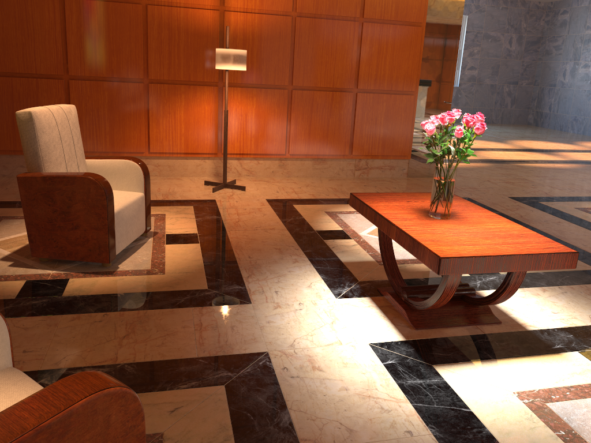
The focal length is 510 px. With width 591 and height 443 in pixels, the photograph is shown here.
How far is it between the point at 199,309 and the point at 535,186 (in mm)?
5203

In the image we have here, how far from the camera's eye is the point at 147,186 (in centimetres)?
376

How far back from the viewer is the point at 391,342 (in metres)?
2.55

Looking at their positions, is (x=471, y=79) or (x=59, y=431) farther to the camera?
(x=471, y=79)

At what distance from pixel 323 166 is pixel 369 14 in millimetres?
1849

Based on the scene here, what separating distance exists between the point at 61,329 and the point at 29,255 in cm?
111

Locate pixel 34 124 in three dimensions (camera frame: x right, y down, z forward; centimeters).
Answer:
(-160, -47, 314)

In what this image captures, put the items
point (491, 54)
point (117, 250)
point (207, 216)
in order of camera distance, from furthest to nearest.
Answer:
point (491, 54) > point (207, 216) > point (117, 250)

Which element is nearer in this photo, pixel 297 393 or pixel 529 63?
pixel 297 393

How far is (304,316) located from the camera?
9.05 feet

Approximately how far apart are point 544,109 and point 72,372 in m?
15.3

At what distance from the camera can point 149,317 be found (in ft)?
8.73

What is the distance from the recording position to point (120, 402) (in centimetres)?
116

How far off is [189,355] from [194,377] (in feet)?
0.57

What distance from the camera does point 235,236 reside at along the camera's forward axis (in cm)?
399

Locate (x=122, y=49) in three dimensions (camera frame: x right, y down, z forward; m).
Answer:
(-1.82, -1.60, 5.38)

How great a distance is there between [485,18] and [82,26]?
12.1 meters

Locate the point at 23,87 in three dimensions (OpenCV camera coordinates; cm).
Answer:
(-280, -116, 526)

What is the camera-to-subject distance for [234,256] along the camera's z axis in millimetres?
3569

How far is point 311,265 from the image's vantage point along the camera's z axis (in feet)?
11.4

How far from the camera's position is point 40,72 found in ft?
17.2

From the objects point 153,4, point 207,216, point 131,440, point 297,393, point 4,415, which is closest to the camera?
point 4,415

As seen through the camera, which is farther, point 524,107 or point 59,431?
point 524,107
